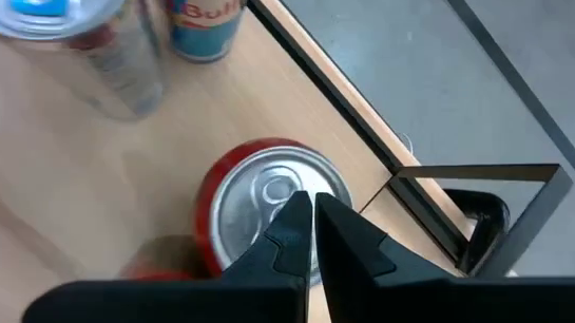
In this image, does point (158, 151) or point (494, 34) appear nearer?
point (158, 151)

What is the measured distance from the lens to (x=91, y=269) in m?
0.218

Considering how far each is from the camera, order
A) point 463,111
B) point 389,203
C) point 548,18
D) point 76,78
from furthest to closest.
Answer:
1. point 548,18
2. point 463,111
3. point 389,203
4. point 76,78

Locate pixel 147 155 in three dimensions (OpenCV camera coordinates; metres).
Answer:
(-0.094, -0.004, 0.229)

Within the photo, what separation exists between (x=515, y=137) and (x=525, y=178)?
148.6 centimetres

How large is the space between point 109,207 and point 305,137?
0.142 meters

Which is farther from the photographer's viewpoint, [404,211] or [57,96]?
[404,211]

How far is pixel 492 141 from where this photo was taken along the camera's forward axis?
1362 mm

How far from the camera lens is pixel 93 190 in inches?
8.67

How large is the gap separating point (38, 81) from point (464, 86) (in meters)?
1.445

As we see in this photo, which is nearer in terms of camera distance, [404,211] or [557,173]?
[557,173]

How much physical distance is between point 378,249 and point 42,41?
110 millimetres

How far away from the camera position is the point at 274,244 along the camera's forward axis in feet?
0.231

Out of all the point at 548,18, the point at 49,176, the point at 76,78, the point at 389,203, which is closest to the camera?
the point at 76,78

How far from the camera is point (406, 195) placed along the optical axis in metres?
0.305

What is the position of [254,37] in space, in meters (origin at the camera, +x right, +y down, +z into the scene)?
(-0.024, -0.092, 0.250)

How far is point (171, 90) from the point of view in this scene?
0.234 m

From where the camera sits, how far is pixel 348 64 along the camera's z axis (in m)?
1.226

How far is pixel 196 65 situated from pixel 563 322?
238 mm

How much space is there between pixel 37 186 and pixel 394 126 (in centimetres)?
118.2

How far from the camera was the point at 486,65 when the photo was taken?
4.527ft

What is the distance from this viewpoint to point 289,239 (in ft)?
0.240

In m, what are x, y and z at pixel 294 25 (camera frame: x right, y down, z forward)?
(0.007, -0.117, 0.293)
